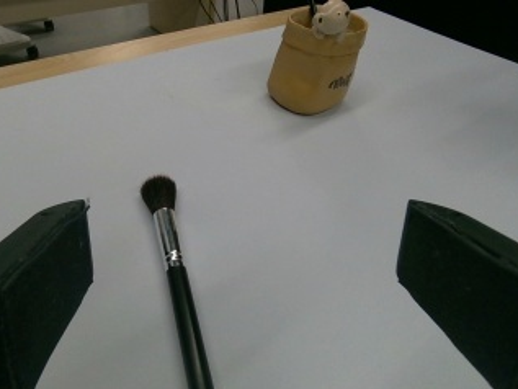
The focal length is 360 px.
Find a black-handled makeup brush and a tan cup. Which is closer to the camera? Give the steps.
Black-handled makeup brush: at (157, 192), depth ≈ 24.6 cm
Tan cup: at (312, 72), depth ≈ 32.0 cm
Comparison: 24.6 < 32.0
Closer: black-handled makeup brush
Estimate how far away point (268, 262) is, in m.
0.225
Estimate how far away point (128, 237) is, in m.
0.233
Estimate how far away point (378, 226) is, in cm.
25.1
